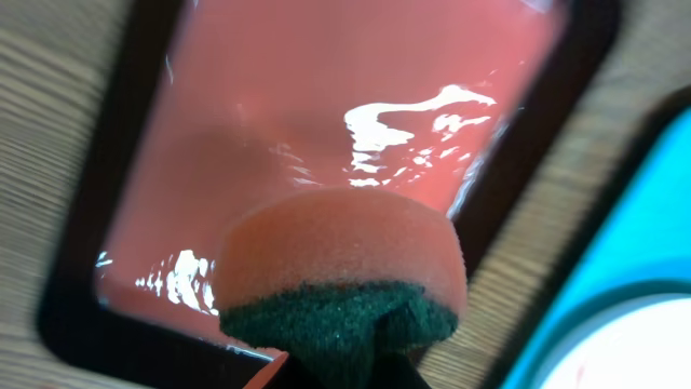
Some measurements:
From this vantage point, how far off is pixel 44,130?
7.0 inches

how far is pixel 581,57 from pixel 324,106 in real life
5.6 inches

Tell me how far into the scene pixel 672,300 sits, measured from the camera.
8.7 inches

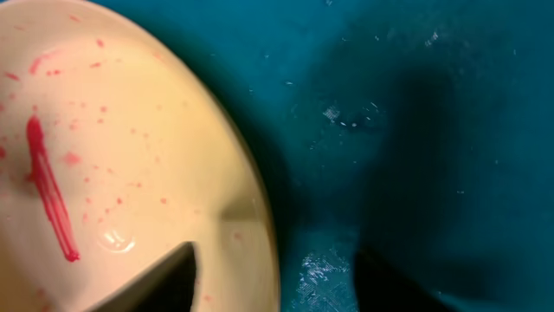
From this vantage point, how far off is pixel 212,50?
3.8 inches

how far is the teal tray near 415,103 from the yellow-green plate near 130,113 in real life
4.0 inches

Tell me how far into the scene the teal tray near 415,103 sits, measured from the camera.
3.1 inches

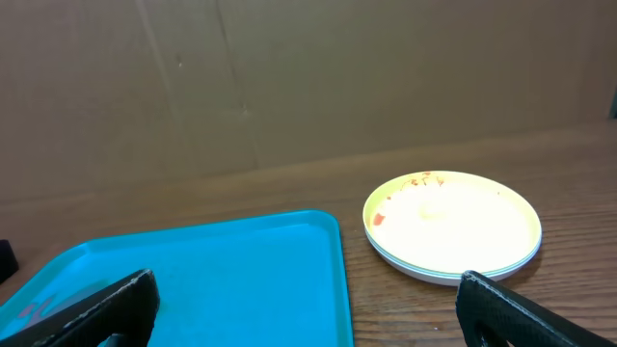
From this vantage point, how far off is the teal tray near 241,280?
14.2 inches

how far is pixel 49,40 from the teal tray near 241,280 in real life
23.3 inches

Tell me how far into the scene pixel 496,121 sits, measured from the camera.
22.5 inches

